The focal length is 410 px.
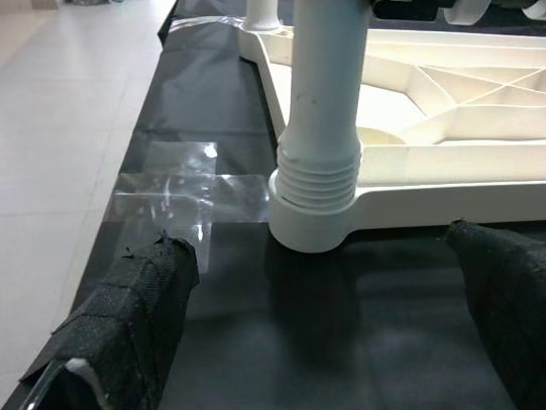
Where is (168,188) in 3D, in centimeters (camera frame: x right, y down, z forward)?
(-7.6, -1.2, 30.2)

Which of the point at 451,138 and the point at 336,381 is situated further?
the point at 451,138

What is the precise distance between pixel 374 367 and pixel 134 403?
0.503 feet

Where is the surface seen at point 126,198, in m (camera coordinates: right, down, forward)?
(-0.102, -0.004, 0.291)

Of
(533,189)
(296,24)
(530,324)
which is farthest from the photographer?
(533,189)

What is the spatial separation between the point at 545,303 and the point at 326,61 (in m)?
0.15

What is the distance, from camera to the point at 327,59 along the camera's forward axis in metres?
0.19

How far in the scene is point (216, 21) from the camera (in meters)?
0.61

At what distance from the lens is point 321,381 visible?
7.51 inches

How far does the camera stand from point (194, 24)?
606 millimetres

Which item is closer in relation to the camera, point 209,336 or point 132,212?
point 209,336

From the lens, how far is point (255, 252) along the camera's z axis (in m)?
0.25

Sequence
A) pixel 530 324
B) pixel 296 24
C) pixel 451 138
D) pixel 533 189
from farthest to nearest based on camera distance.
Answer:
pixel 451 138 → pixel 533 189 → pixel 296 24 → pixel 530 324

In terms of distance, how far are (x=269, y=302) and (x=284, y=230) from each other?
4.5 centimetres

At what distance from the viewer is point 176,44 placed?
0.54 m

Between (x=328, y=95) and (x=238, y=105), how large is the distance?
0.23 m

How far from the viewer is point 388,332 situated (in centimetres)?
21.2

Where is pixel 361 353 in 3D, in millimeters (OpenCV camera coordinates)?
(45, 75, 202)

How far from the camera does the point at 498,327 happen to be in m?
0.08

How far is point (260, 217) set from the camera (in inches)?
11.05

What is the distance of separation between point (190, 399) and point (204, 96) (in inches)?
12.43

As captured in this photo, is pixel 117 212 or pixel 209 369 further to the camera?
pixel 117 212

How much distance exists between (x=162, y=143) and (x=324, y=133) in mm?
185
